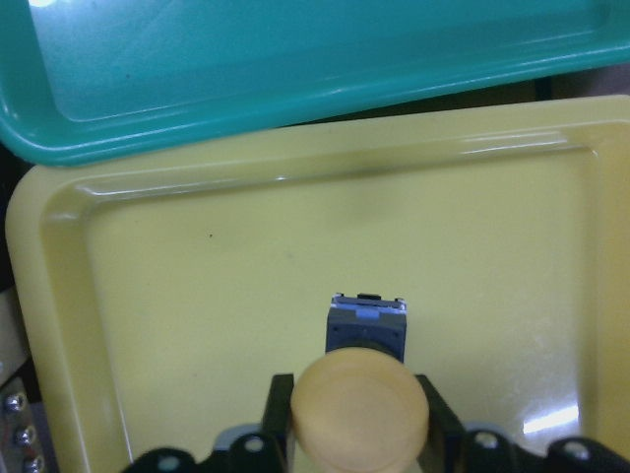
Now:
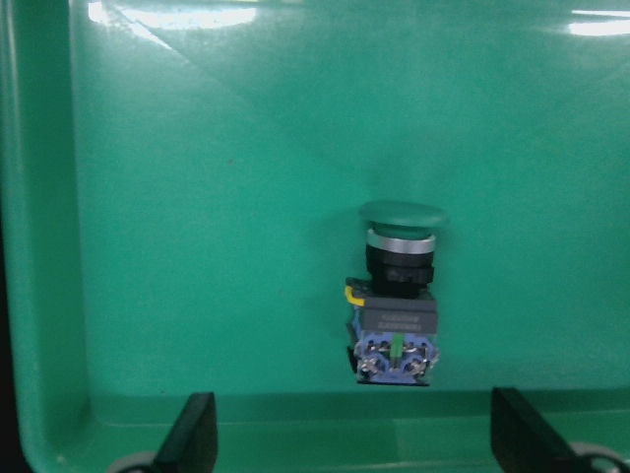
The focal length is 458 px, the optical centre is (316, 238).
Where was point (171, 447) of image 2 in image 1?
on the gripper
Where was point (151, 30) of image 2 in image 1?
out of view
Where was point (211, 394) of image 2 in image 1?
on the gripper
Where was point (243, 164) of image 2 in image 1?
out of view
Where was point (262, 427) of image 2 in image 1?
[239, 90]
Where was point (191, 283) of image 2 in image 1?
out of view
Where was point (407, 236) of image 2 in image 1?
out of view
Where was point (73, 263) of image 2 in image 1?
out of view
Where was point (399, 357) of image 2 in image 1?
out of view
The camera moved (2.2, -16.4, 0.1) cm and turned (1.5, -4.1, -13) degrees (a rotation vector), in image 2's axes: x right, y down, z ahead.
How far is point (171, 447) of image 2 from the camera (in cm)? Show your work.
Match in image 1: it moves with the camera, so can't triangulate
Estimated depth ~ 11.3 cm
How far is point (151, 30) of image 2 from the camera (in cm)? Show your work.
Match in image 1: out of view, so can't triangulate
Estimated depth ~ 20.2 cm
